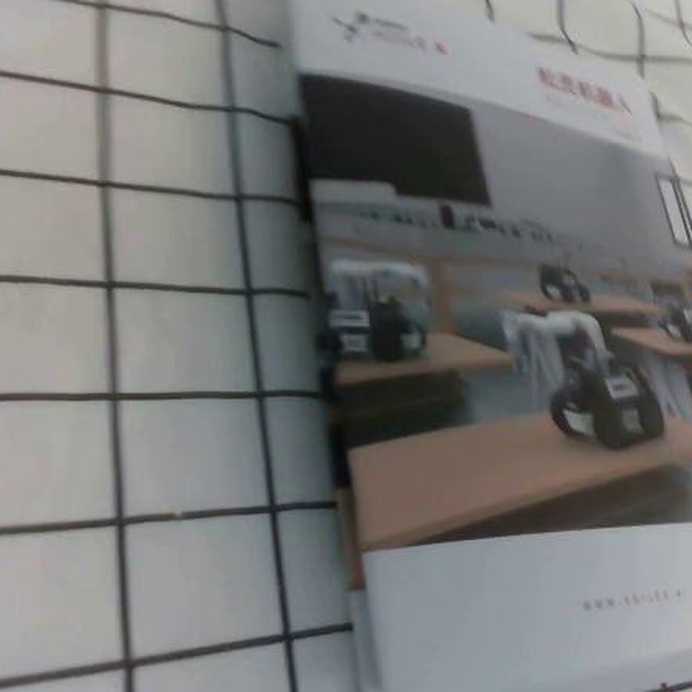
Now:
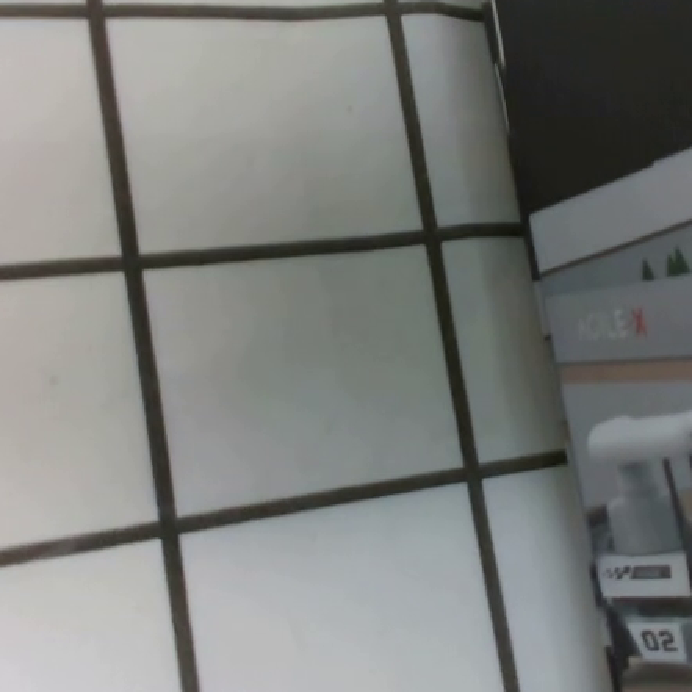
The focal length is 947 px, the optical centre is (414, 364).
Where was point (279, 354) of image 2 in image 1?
[149, 270]
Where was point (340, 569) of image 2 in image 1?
[174, 374]
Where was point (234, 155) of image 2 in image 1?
[133, 177]
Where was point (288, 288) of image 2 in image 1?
[156, 242]
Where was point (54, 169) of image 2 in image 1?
[43, 169]
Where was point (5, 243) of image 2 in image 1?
[16, 198]
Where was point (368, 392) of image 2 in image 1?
[195, 296]
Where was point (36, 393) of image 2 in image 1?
[26, 264]
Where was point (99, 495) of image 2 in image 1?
[52, 316]
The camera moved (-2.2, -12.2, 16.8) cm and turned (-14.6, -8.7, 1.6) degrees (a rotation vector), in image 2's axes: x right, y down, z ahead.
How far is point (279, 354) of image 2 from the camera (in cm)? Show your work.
Same point in image 1: (149, 270)
Lens distortion: small
With the camera's turn undone = (149, 270) rotated by (14.6, 8.7, -1.6) degrees = (283, 27)
Disparity in y = 27 - 354 = -327 px
Pixels from centre = 27 - 364 = -337 px
Depth = (focal length * move down - pixels from centre * move ahead) / disparity = (947 * (-12.2) - (-337) * 16.8) / (-327) = (-11553.4 - (-5661.6)) / (-327) = -5891.8 / (-327) = 18.0 cm
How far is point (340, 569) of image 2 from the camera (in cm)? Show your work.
Same point in image 1: (174, 374)
Lens distortion: small
With the camera's turn undone = (174, 374) rotated by (14.6, 8.7, -1.6) degrees = (315, 135)
Disparity in y = 135 - 569 = -434 px
Pixels from centre = 135 - 364 = -229 px
Depth = (focal length * move down - pixels from centre * move ahead) / disparity = (947 * (-12.2) - (-229) * 16.8) / (-434) = (-11553.4 - (-3847.2)) / (-434) = -7706.2 / (-434) = 17.8 cm
